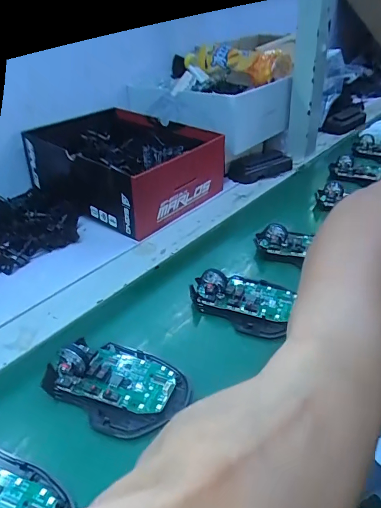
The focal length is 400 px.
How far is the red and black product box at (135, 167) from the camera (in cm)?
62.4
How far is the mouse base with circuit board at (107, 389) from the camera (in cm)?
31.8
